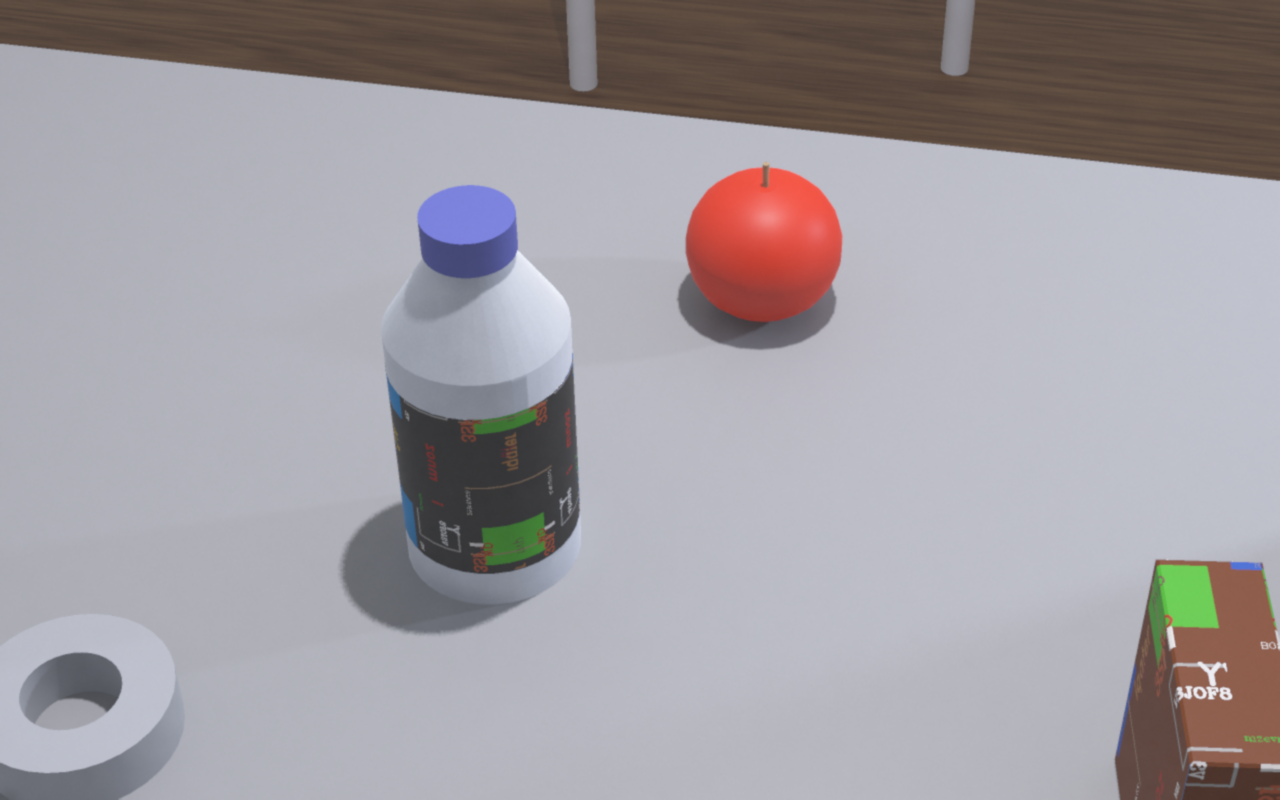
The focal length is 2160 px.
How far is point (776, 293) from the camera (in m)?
0.806
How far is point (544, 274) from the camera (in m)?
0.861
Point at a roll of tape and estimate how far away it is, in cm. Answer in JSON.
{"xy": [100, 744], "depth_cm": 66.0}
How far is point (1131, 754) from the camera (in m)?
0.643
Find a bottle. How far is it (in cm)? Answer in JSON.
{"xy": [482, 406], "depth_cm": 66.8}
